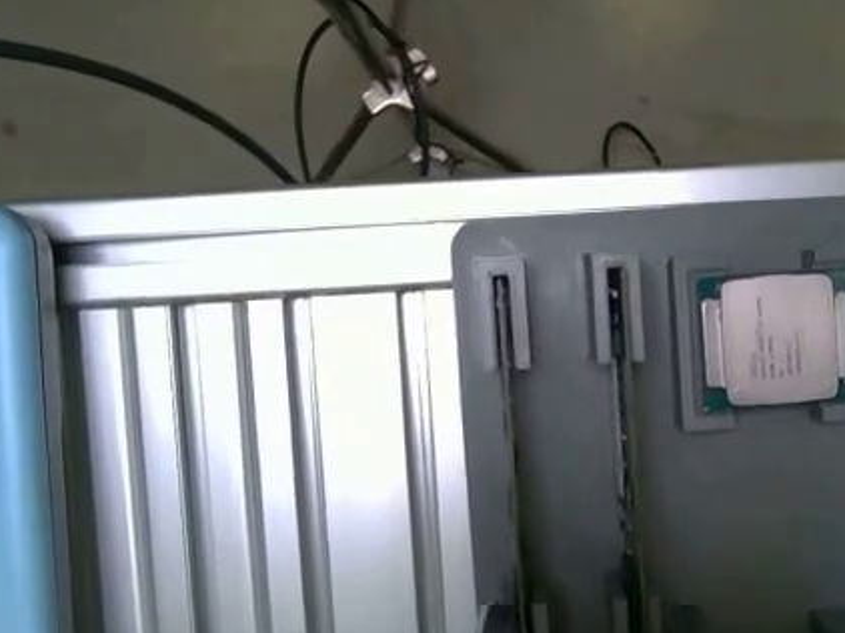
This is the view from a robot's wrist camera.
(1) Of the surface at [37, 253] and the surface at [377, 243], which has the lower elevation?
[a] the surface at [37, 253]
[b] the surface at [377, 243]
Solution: [b] the surface at [377, 243]
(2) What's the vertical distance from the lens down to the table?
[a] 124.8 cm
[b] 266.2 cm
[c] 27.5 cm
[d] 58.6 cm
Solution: [c] 27.5 cm
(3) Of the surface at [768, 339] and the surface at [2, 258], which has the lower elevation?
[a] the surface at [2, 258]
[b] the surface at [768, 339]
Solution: [b] the surface at [768, 339]
